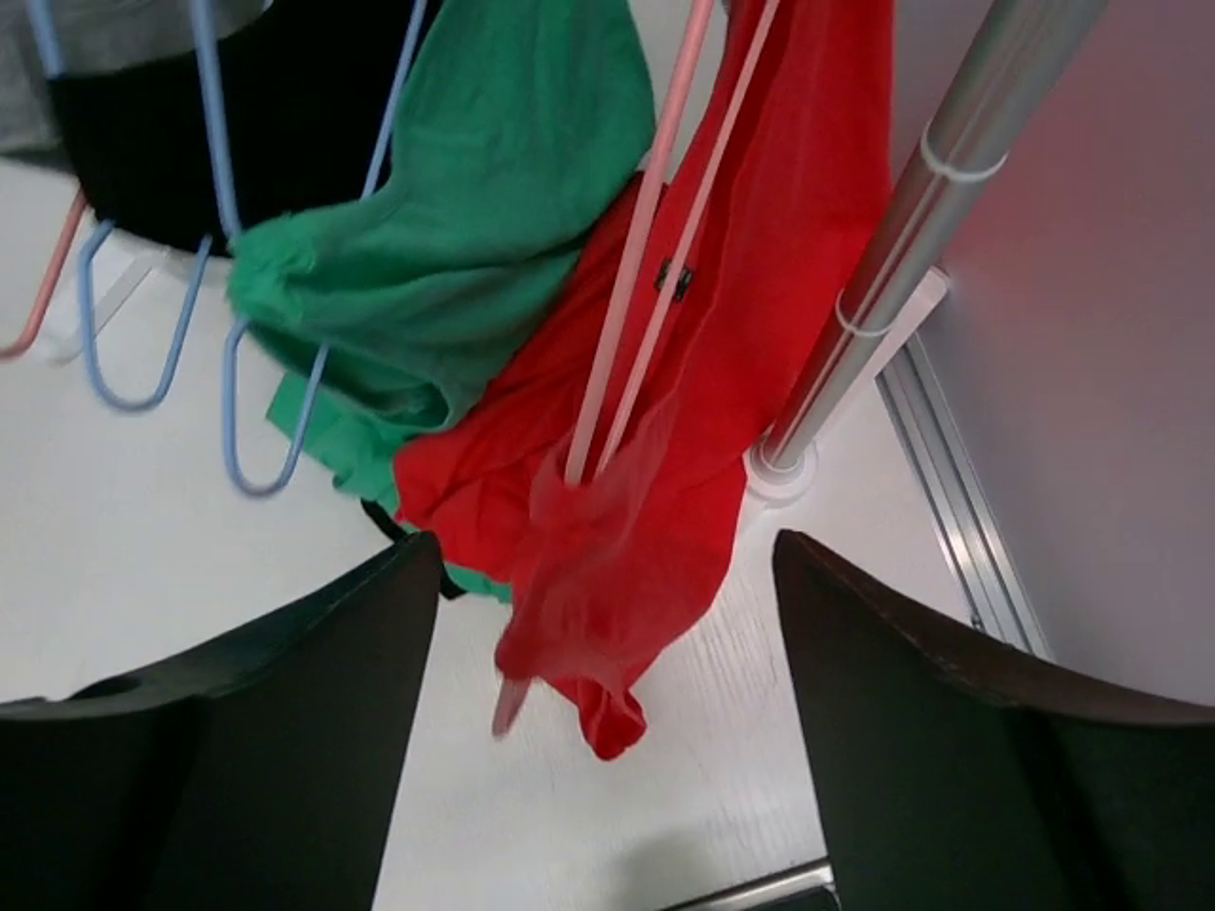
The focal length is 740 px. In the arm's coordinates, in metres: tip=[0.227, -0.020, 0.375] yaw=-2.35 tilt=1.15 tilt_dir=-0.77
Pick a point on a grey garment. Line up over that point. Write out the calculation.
Grey garment: pixel (107, 37)
Spot straight below the gripper: (621, 633)
Offset right in the image ≈ -0.185 m
Offset up in the image ≈ 0.198 m
Image right, in the arm's axes = (cos(yaw), sin(yaw)) = (cos(-2.35), sin(-2.35)) = (-0.703, -0.711)
Image up, in the arm's axes = (-sin(yaw), cos(yaw)) = (0.711, -0.703)
Move = offset right · image right + offset up · image up = -0.185 · (-0.703, -0.711) + 0.198 · (0.711, -0.703) = (0.271, -0.008) m
New position = tip + move = (0.227, -0.020) + (0.271, -0.008) = (0.498, -0.028) m
Length of the move = √(0.271² + (-0.008)²) = 0.271 m
Lined up to begin with (within 0.02 m)? 0.271 ≥ 0.02, so no
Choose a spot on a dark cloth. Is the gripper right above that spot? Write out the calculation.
Dark cloth: pixel (310, 71)
Spot straight below the gripper: (621, 633)
Offset right in the image ≈ -0.124 m
Offset up in the image ≈ 0.211 m
Image right, in the arm's axes = (cos(yaw), sin(yaw)) = (cos(-2.35), sin(-2.35)) = (-0.703, -0.711)
Image up, in the arm's axes = (-sin(yaw), cos(yaw)) = (0.711, -0.703)
Move = offset right · image right + offset up · image up = -0.124 · (-0.703, -0.711) + 0.211 · (0.711, -0.703) = (0.237, -0.060) m
New position = tip + move = (0.227, -0.020) + (0.237, -0.060) = (0.464, -0.080) m
Length of the move = √(0.237² + (-0.060)²) = 0.244 m
Lined up (within 0.02 m)? 0.244 ≥ 0.02, so no
